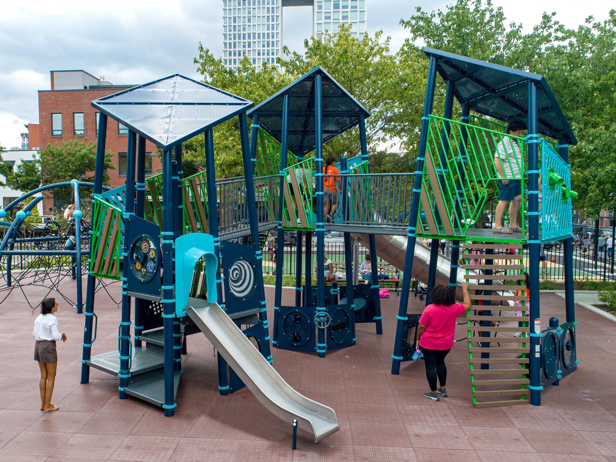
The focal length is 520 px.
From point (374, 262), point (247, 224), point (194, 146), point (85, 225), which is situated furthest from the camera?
point (194, 146)

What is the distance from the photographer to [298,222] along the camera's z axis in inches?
412

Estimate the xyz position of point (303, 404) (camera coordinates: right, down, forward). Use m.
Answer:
(-0.05, 2.17, 6.48)

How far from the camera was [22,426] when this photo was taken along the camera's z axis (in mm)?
6295

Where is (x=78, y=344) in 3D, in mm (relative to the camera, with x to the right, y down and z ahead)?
(-4536, 2239, 10079)

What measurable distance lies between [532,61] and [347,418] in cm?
1449

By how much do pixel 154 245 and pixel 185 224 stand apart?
208 cm

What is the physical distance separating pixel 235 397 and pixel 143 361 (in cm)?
165

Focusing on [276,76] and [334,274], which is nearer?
[334,274]

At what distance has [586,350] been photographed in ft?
33.6

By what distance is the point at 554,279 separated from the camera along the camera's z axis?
1965 centimetres

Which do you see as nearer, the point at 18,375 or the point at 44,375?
the point at 44,375

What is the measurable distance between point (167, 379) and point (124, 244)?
1996 millimetres

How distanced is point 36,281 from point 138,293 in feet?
33.9

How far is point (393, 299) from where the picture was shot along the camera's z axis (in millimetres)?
15702

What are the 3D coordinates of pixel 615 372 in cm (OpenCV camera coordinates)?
(517, 238, 886)

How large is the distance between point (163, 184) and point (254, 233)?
7.12 feet

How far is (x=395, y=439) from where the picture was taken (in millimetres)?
6198

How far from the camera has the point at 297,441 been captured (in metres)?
6.08

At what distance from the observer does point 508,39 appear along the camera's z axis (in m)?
17.8

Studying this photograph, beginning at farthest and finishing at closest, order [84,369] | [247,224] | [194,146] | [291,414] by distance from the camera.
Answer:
1. [194,146]
2. [247,224]
3. [84,369]
4. [291,414]

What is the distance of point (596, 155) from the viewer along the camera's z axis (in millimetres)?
14662

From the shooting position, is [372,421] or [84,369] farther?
[84,369]
